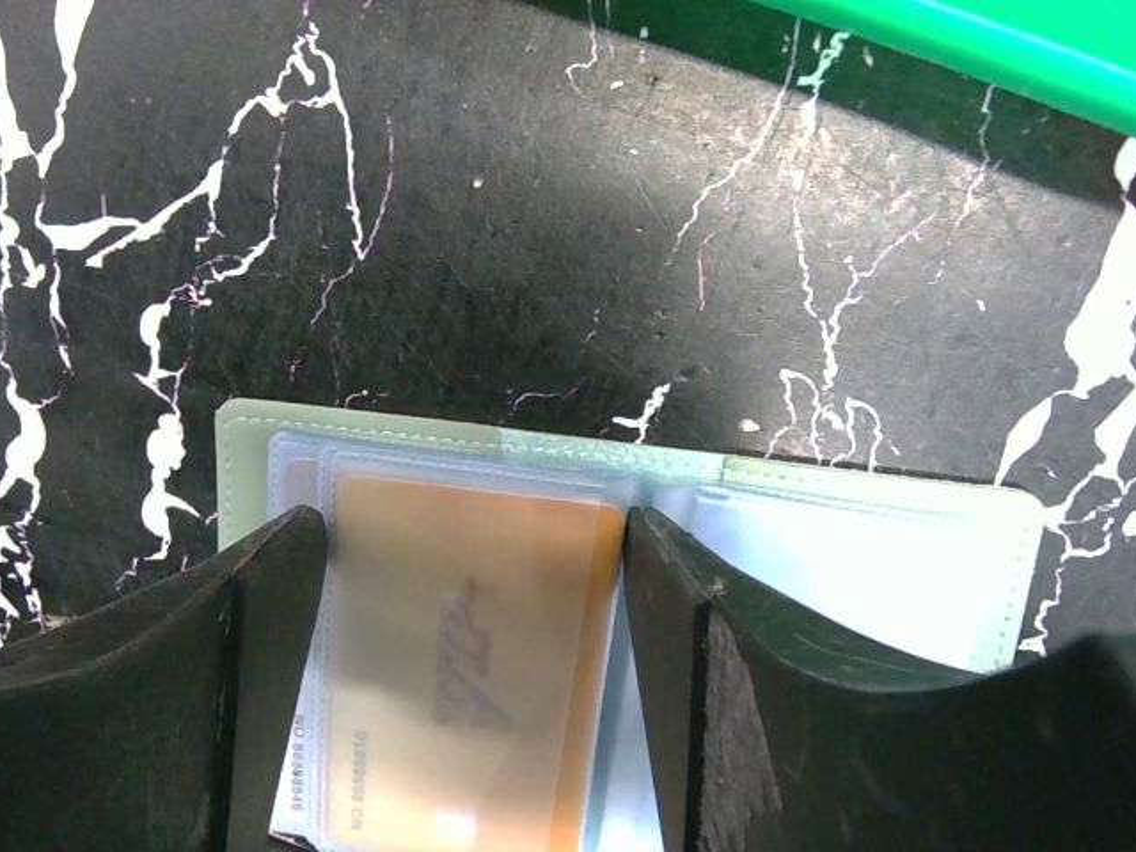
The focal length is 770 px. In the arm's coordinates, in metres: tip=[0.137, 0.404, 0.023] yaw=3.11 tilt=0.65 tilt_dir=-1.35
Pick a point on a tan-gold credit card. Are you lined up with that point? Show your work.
Tan-gold credit card: pixel (473, 572)
Going straight down, the gripper lands at: (470, 522)
Gap right in the picture ≈ 0.000 m
Gap up in the picture ≈ -0.011 m
Picture right, in the arm's axes = (cos(yaw), sin(yaw)) = (cos(3.11), sin(3.11)) = (-1.000, 0.032)
Picture up, in the arm's axes = (-sin(yaw), cos(yaw)) = (-0.032, -1.000)
Move = gap right * picture right + gap up * picture up = 0.000 * (-1.000, 0.032) + (-0.011) * (-0.032, -1.000) = (0.000, 0.011) m
New position = tip + move = (0.137, 0.404) + (0.000, 0.011) = (0.137, 0.415) m
Distance to move = sqrt(0.000^2 + 0.011^2) = 0.011 m
Lined up (within 0.02 m)? 0.011 < 0.02, so yes
